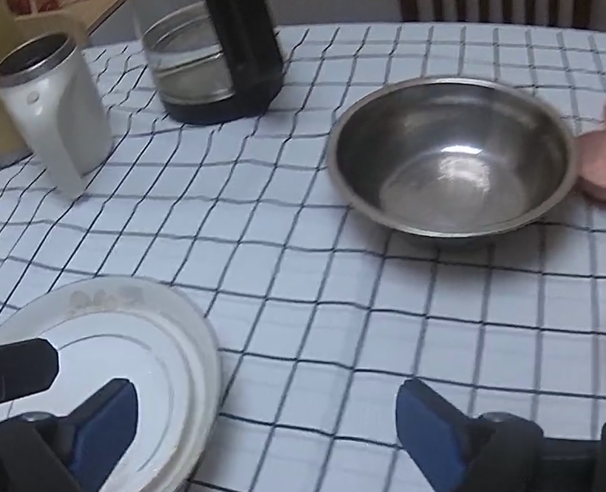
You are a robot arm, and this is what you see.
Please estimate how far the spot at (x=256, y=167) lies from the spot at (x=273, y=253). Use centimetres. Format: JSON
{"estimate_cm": 10.7}

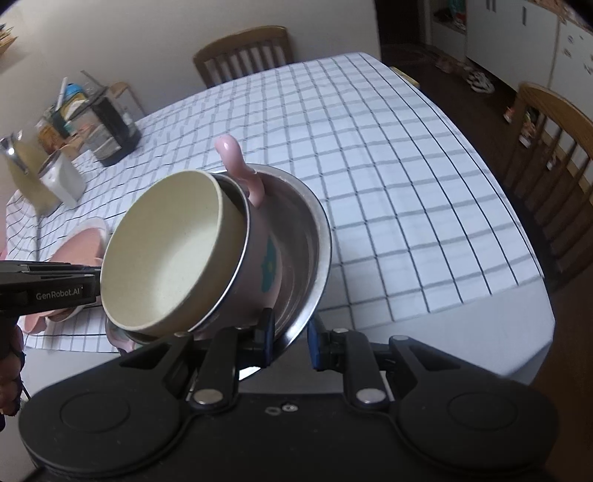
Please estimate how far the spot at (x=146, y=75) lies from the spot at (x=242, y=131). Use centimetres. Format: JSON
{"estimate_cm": 105.8}

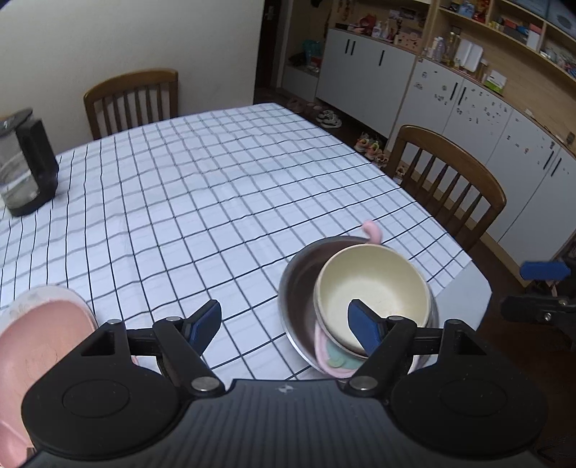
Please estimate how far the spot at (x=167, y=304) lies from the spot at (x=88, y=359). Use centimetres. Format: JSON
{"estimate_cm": 25.3}

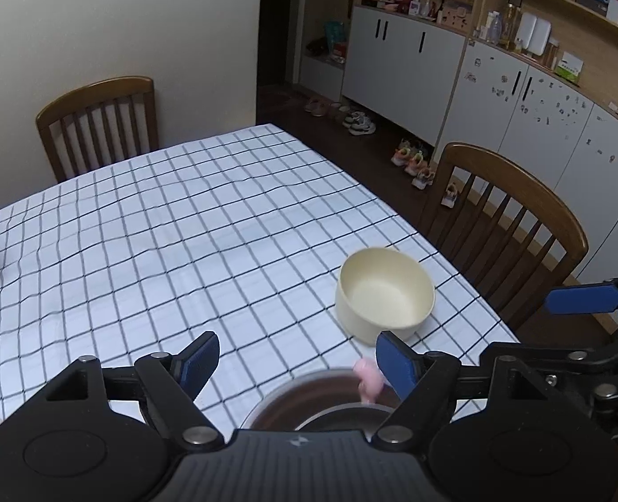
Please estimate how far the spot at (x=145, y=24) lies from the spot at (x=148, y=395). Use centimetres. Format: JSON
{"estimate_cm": 123.1}

